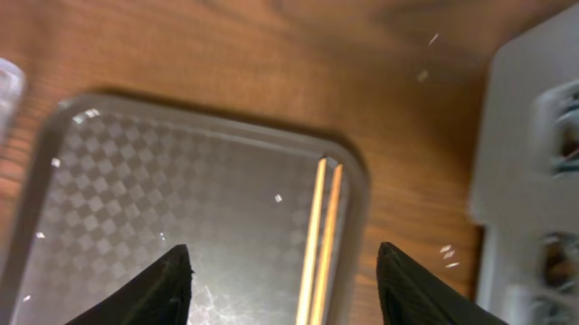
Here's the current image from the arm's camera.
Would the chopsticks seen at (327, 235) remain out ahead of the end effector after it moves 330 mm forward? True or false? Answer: false
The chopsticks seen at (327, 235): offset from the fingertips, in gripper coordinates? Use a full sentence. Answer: The TCP reaches the chopsticks seen at (327, 235) after a tool-frame translation of 3.5 cm to the right, 9.5 cm down and 13.6 cm forward.
